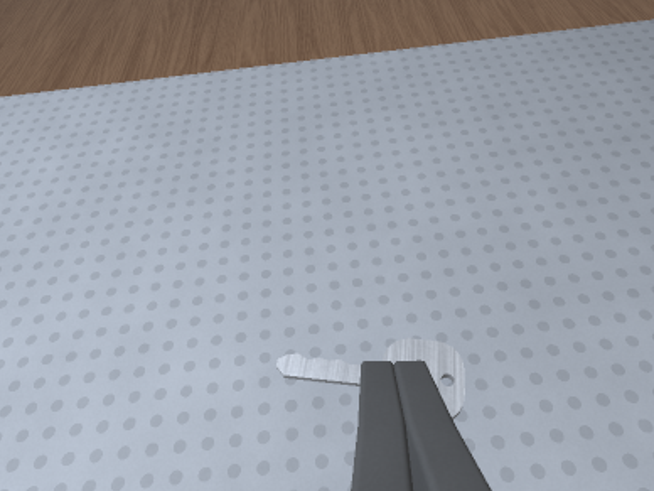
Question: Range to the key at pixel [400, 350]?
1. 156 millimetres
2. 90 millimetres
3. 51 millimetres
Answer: 1

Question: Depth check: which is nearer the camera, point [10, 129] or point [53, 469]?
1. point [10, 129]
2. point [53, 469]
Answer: 2

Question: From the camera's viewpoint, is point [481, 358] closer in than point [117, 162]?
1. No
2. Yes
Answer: 2

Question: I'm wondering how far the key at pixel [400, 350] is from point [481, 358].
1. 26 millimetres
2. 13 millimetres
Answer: 1

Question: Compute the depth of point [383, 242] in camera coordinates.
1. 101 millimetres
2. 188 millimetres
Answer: 2

